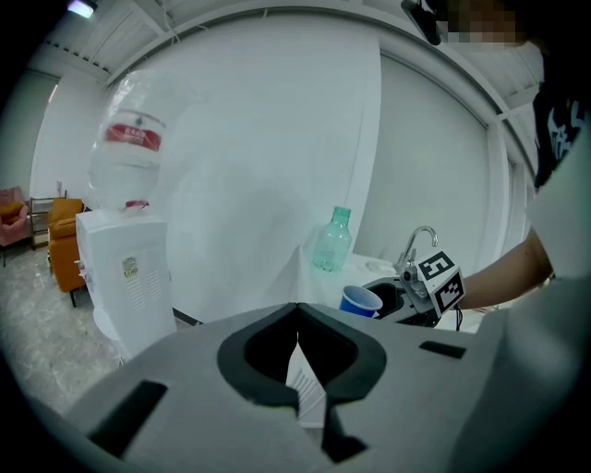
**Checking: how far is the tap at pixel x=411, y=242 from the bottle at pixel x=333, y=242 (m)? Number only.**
0.42

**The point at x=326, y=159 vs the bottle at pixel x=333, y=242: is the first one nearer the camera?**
no

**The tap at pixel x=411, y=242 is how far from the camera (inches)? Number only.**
22

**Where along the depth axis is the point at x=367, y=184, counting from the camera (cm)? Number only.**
59

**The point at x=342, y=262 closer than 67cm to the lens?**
yes

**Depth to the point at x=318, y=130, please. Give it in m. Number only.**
0.56

